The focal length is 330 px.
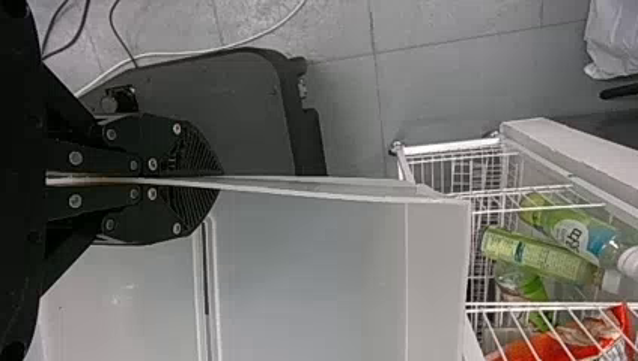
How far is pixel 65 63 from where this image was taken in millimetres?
993

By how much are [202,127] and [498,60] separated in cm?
73.4

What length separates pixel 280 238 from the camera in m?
0.22

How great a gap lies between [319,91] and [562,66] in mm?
612

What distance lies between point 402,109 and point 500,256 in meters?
0.49

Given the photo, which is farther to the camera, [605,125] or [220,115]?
[605,125]

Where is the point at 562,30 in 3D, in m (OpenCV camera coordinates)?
(0.584, -0.357, 0.778)

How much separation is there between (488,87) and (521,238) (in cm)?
48.1

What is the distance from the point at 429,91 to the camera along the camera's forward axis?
86.9 cm

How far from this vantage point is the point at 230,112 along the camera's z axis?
0.63m

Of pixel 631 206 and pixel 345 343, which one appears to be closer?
pixel 345 343

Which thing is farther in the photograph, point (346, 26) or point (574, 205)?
point (346, 26)

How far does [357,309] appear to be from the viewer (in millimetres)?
222

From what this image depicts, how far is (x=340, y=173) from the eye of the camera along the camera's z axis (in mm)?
985

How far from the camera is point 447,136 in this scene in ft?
2.96

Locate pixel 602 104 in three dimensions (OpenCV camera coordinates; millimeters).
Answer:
(718, -189, 819)

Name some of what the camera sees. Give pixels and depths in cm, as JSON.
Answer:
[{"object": "white bin", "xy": [301, 277], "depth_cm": 22.4}]

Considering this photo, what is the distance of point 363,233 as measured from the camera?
21.4 centimetres
